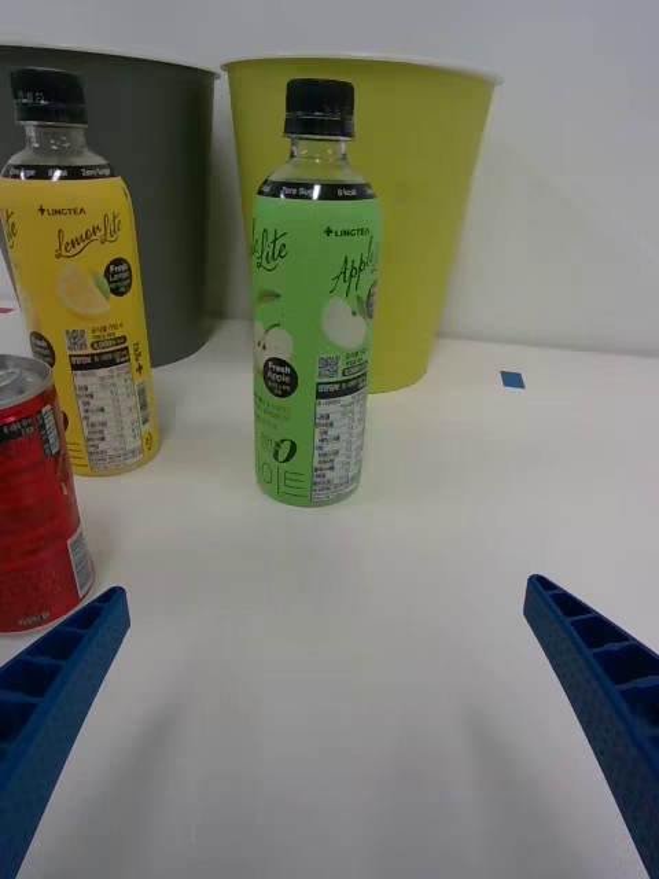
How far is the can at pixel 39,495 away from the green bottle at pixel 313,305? 139mm
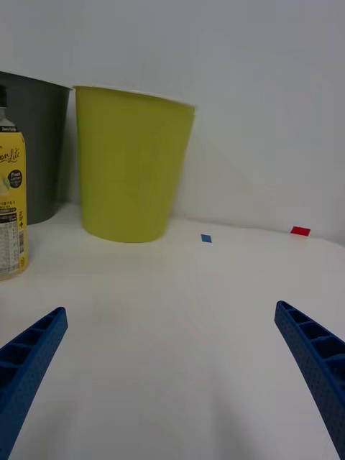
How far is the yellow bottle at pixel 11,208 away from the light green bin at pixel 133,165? 180mm
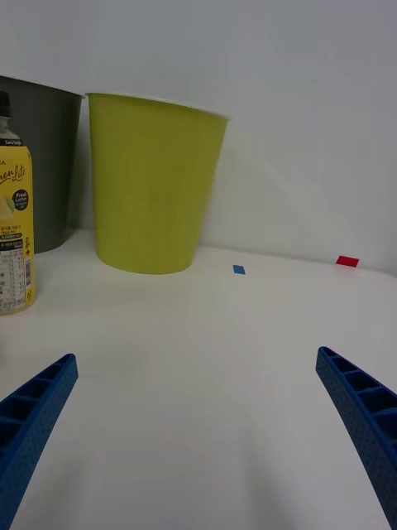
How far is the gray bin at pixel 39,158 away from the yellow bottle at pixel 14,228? 172mm
